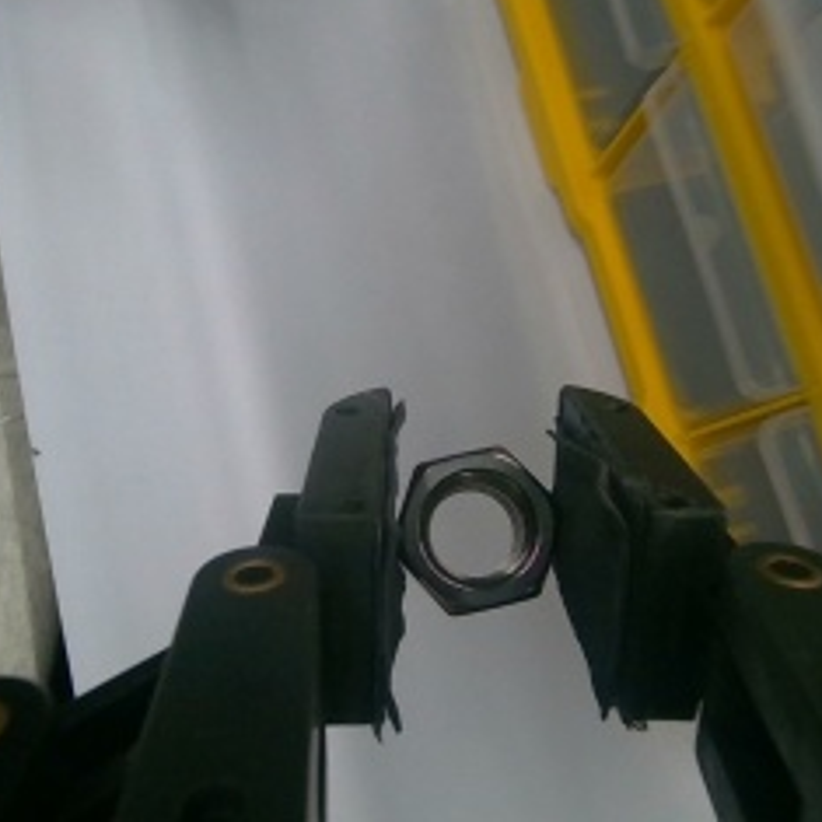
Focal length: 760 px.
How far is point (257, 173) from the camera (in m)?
0.34
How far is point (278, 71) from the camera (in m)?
0.35
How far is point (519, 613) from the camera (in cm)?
31.1
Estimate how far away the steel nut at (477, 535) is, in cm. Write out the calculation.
Actual size ≈ 1.8 cm
Edges: (462, 457), (492, 608)
Apparent size = √((492 − 462)² + (608 − 457)²) = 154 px
Depth = focal length × actual size ÷ apparent size = 760 × 1.8 ÷ 154 = 8.9 cm
